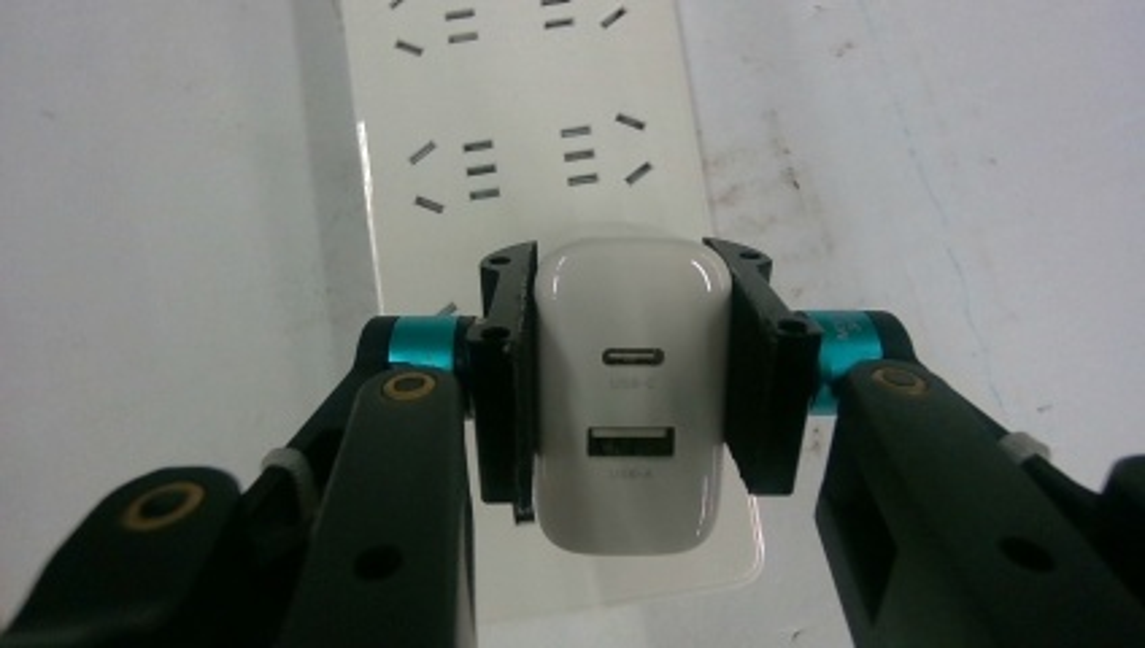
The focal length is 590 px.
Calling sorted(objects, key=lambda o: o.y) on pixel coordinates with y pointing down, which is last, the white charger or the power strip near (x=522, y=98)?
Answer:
The white charger
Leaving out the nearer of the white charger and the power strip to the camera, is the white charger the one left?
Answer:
No
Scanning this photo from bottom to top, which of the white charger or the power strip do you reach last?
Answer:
The power strip
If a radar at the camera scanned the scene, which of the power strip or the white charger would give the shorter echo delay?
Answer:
The white charger
